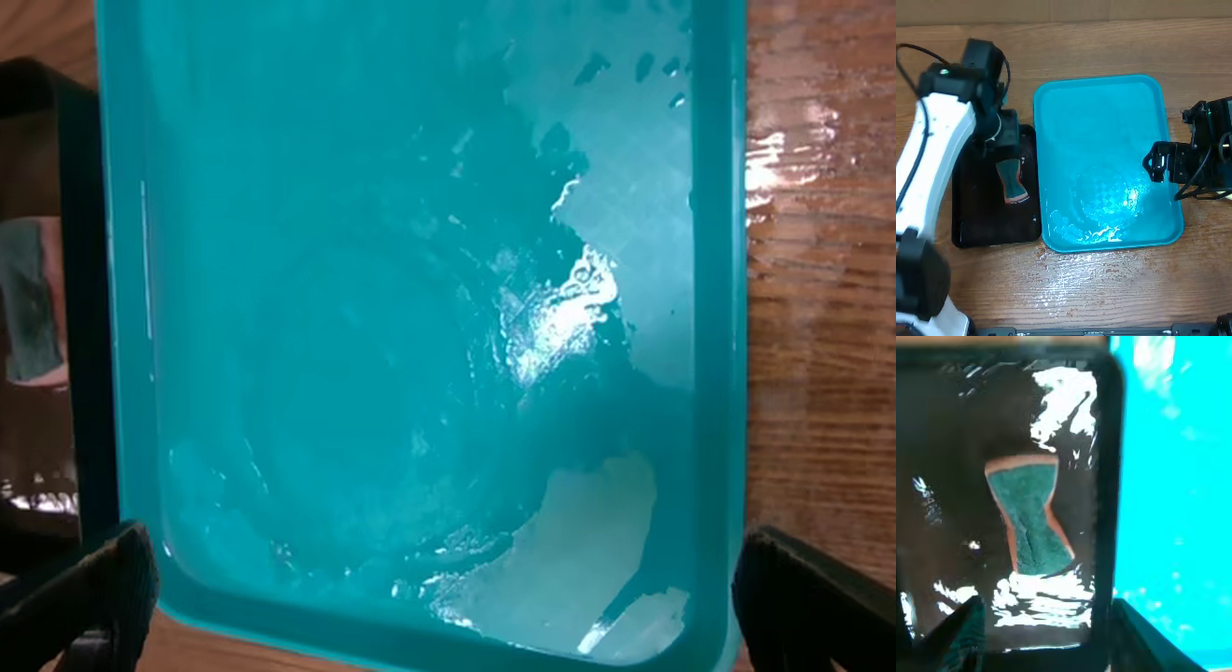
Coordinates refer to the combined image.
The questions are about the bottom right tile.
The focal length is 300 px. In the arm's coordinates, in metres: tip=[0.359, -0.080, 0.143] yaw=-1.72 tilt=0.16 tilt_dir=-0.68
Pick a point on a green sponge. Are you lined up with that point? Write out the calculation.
Green sponge: pixel (1030, 518)
Where the gripper would land: (1031, 493)
Gap right in the image ≈ -0.001 m
Gap up in the image ≈ -0.019 m
Image right, in the arm's axes = (cos(yaw), sin(yaw)) = (cos(-1.72), sin(-1.72)) = (-0.149, -0.989)
Image up, in the arm's axes = (-sin(yaw), cos(yaw)) = (0.989, -0.149)
Move = gap right × image right + gap up × image up = -0.001 × (-0.149, -0.989) + (-0.019) × (0.989, -0.149) = (-0.019, 0.004) m
New position = tip + move = (0.359, -0.080) + (-0.019, 0.004) = (0.340, -0.076) m
Distance to move = √((-0.019)² + 0.004²) = 0.019 m
Lined up (within 0.02 m)? 0.019 < 0.02, so yes
